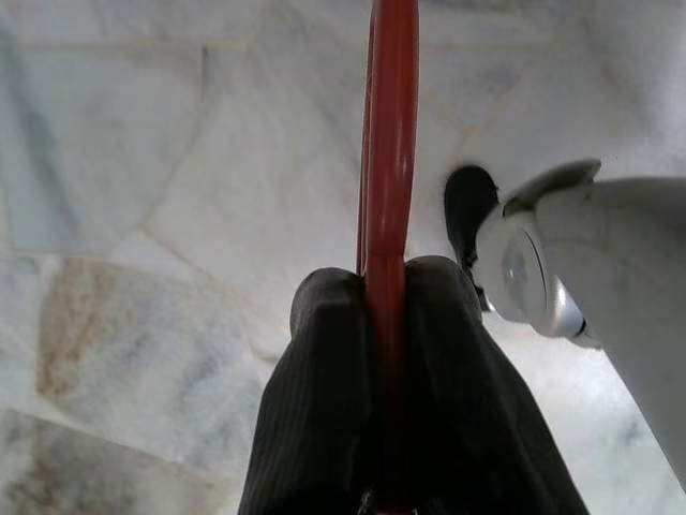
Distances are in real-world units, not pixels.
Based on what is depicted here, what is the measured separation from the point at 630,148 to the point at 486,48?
8.90 inches

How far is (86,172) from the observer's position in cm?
66.2

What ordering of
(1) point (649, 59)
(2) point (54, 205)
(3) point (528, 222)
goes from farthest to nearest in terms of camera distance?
(2) point (54, 205) > (1) point (649, 59) > (3) point (528, 222)

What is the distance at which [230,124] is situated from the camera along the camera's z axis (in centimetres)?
61.5

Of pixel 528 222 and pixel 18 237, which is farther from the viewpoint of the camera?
pixel 18 237

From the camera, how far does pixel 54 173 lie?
0.670 meters

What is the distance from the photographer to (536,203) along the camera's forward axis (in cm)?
27.4

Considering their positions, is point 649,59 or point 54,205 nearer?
point 649,59

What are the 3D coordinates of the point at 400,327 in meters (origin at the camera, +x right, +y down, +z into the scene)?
(0.009, 0.011, 0.073)

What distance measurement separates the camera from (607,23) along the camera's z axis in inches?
20.95

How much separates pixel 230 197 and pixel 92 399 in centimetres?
44.1

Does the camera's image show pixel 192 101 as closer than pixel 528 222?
No

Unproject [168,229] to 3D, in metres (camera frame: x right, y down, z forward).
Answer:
(-0.275, -0.048, 0.659)

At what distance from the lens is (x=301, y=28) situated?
576mm

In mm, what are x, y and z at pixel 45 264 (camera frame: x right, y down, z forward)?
(-498, 6, 705)

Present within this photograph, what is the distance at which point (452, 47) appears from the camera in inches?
21.86

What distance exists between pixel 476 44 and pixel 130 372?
2.375ft

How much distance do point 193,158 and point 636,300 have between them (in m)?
0.601

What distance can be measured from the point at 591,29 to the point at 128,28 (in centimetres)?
62.4

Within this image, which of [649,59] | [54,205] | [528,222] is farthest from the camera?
[54,205]

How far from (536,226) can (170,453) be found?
0.724 m

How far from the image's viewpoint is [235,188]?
63.2cm

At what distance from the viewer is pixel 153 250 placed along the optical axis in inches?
26.36
